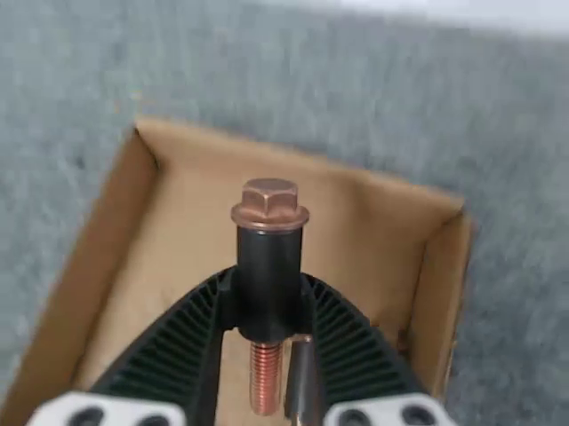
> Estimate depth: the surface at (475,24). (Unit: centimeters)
26.2cm
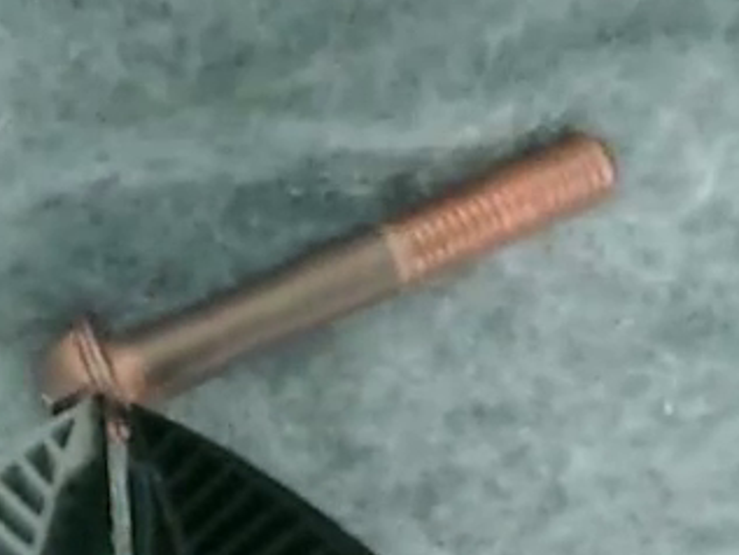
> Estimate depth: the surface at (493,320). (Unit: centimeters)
14.5cm
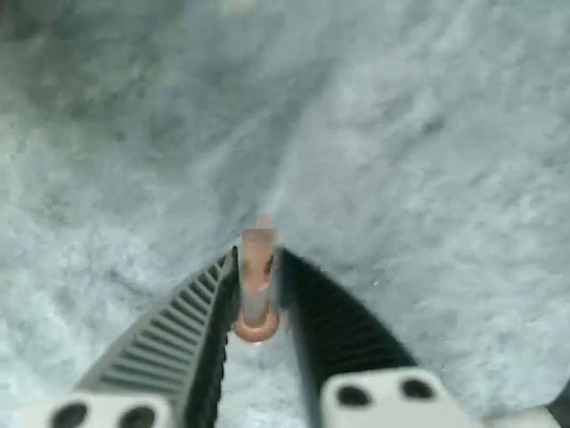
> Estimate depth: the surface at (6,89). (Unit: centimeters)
13.1cm
